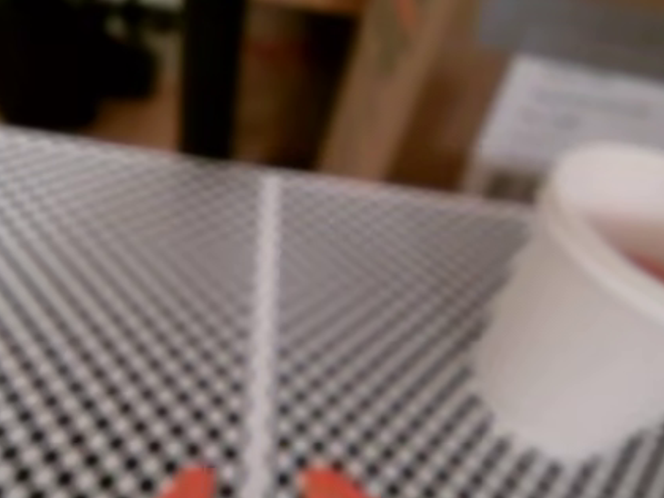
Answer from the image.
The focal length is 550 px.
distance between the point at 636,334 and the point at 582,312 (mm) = 16
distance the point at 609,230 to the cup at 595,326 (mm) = 59
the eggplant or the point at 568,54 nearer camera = eggplant not found
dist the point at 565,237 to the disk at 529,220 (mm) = not in this picture
